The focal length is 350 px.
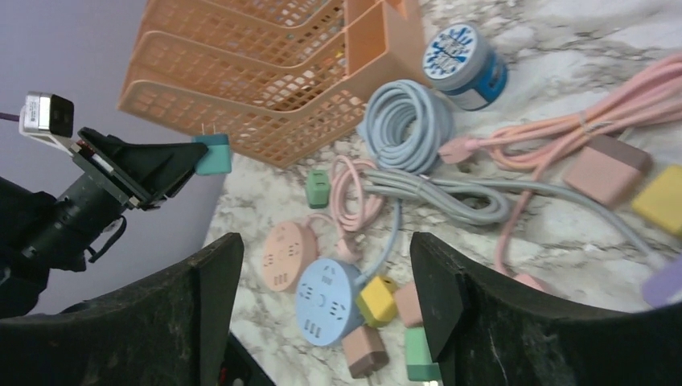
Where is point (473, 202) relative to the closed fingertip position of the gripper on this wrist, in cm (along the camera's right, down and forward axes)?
(13.1, -1.2, 18.5)

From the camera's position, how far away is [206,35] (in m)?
0.553

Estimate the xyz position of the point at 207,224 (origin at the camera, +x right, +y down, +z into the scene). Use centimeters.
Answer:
(-33.5, 7.2, 85.4)

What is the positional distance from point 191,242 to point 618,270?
2.683 feet

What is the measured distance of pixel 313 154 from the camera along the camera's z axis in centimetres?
58.7

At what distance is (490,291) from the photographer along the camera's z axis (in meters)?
0.082

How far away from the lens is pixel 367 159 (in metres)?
0.467

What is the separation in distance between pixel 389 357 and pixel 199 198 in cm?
62.2

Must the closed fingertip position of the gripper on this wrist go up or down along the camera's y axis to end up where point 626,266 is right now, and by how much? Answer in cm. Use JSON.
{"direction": "down", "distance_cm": 3.5}

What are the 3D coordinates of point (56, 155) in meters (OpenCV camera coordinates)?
(-0.544, -0.076, 0.654)

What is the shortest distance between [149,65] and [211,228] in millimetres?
410

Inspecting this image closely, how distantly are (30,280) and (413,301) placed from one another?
39.5cm

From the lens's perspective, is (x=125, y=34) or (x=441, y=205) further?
(x=125, y=34)

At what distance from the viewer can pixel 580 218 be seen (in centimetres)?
28.7

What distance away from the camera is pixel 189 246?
2.747ft

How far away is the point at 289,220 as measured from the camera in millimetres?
538

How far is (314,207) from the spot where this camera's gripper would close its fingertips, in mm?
370

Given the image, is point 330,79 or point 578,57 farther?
point 330,79

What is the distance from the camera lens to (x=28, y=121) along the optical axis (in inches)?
13.65

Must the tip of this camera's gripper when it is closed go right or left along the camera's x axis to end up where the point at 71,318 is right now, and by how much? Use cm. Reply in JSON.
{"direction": "left", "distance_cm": 4.0}

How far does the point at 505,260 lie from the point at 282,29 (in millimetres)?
465

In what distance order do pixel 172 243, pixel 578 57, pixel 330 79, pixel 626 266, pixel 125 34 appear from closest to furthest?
pixel 626 266
pixel 578 57
pixel 330 79
pixel 125 34
pixel 172 243

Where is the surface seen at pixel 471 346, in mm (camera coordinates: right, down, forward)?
(31, 37, 84)

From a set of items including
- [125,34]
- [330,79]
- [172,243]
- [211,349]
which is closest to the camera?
[211,349]

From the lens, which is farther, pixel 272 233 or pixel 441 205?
pixel 272 233

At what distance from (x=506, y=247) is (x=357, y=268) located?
18.8 centimetres

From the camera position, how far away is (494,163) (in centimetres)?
35.4
